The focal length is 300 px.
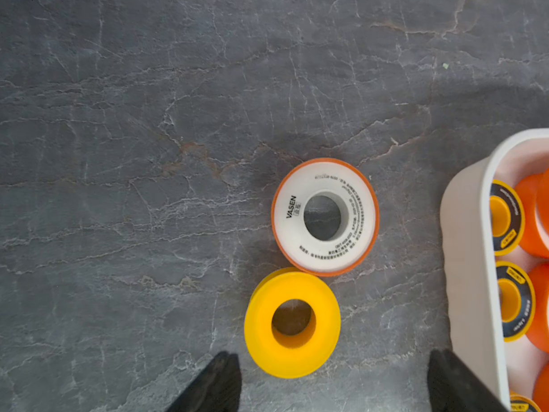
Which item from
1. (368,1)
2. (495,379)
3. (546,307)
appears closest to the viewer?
(495,379)

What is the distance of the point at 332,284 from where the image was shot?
8.35 inches

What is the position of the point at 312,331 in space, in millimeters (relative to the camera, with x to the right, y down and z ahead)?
(25, 73, 189)

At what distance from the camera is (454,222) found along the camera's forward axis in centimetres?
18.8

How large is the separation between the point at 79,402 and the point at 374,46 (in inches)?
11.63

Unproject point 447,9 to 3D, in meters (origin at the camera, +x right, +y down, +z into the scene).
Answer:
(0.150, -0.161, 0.232)

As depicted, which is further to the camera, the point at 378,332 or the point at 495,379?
the point at 378,332

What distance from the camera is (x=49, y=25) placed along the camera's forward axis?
0.718ft

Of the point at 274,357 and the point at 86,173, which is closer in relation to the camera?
the point at 274,357

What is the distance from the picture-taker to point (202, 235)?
21.2 centimetres

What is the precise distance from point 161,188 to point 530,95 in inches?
12.33

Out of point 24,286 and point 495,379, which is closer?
point 495,379

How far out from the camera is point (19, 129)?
214mm

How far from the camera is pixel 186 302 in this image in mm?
209

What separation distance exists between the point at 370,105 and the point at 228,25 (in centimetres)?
11.7

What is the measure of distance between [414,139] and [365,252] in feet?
0.327

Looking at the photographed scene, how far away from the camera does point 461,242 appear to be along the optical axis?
0.584 feet

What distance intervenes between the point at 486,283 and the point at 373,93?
14.9 cm

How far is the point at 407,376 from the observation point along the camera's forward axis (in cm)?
20.9

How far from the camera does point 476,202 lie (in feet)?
0.516

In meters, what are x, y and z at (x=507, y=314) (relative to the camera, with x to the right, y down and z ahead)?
(0.172, 0.076, 0.197)

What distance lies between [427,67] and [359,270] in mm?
166

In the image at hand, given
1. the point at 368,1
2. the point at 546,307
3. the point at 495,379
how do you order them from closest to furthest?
1. the point at 495,379
2. the point at 546,307
3. the point at 368,1
